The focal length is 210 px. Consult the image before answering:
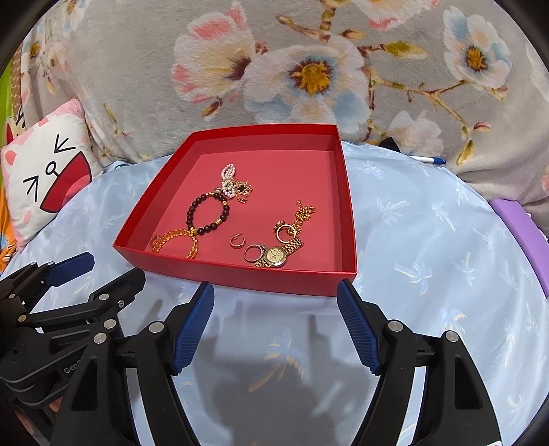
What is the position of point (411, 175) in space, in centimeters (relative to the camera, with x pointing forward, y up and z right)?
(26.3, 8.3, 20.2)

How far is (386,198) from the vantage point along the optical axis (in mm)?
250

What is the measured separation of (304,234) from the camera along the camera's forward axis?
0.23 m

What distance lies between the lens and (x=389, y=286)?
0.595ft

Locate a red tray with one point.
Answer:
[240,278]

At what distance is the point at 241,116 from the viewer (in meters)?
0.36

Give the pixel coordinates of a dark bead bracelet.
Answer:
[208, 214]

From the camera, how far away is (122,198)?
0.33m

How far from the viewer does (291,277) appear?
15.6cm

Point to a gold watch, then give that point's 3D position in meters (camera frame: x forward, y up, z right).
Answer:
[276,256], at (0.206, -0.025, 0.001)

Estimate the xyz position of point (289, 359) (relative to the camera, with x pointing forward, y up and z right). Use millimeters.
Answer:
(143, -100, 11)

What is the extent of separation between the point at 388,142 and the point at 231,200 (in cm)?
31.3

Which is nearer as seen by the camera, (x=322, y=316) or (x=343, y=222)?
(x=322, y=316)

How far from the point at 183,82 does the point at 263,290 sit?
39.1 centimetres

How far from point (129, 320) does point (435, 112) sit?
1.759 ft

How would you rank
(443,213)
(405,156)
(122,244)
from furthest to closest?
1. (405,156)
2. (443,213)
3. (122,244)

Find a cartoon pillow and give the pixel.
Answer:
(45,168)

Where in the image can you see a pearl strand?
[228,178]

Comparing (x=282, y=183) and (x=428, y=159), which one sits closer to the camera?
(x=282, y=183)

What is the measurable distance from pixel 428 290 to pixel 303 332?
0.447 ft

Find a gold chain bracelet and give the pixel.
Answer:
(177, 238)

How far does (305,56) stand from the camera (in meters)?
0.25

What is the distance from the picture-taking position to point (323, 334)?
156mm
